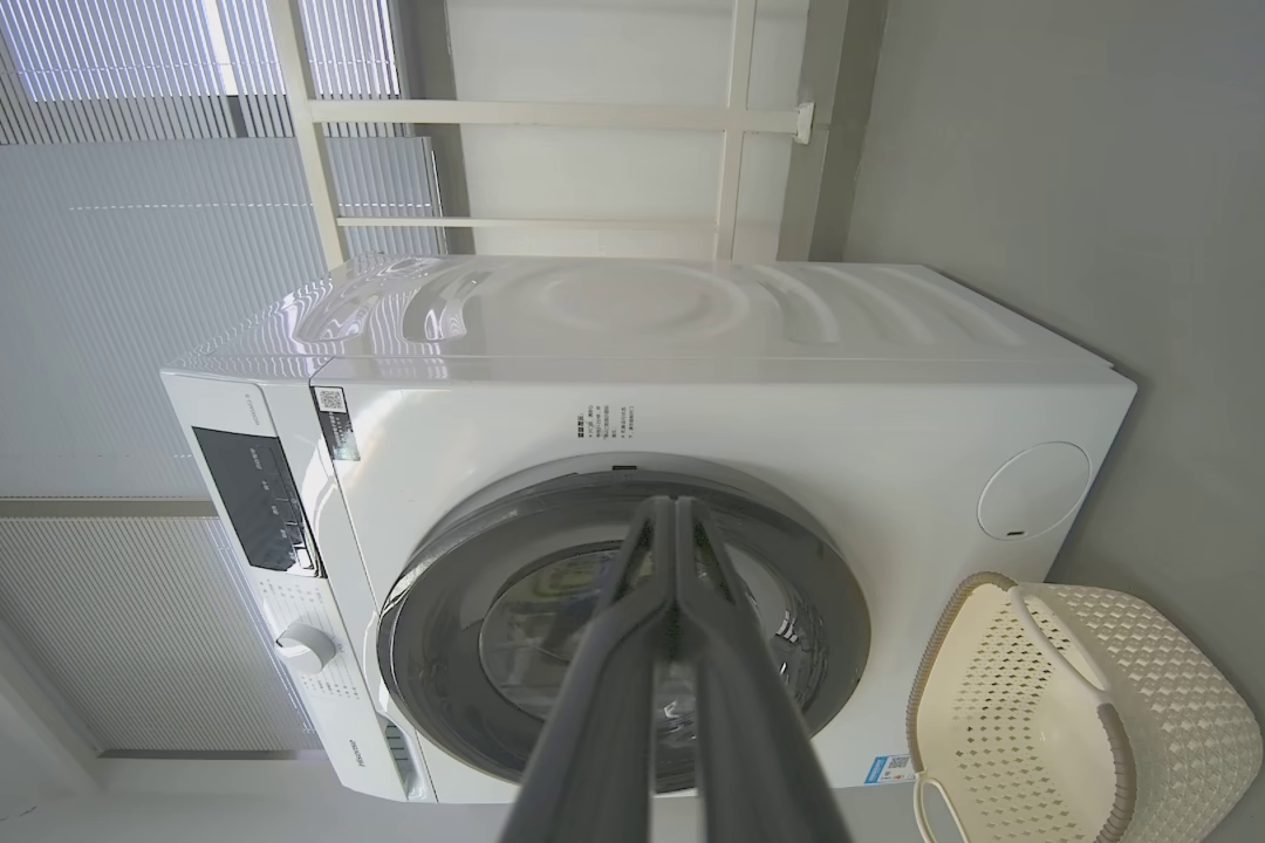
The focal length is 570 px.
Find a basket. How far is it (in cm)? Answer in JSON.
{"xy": [1055, 774], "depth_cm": 55.7}
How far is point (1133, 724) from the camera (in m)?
0.35
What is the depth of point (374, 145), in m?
1.02
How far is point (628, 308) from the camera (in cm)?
57.3
